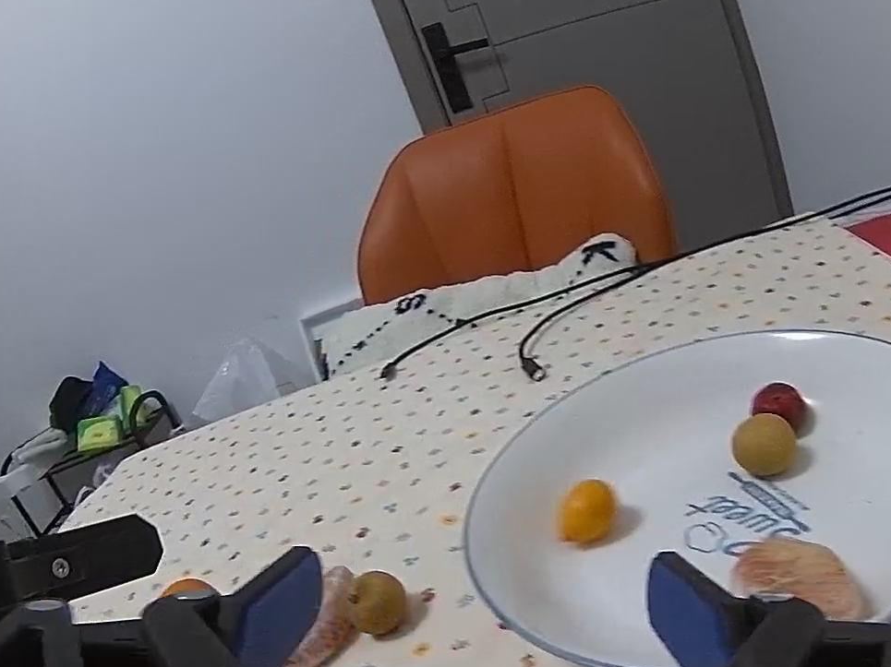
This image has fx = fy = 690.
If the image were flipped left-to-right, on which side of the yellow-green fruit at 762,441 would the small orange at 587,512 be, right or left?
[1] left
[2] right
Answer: 2
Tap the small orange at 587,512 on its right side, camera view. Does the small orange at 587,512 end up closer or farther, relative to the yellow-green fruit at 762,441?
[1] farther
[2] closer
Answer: 1
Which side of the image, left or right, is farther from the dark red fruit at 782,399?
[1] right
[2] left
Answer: 2
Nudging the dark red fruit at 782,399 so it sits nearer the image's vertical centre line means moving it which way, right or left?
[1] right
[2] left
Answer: 2
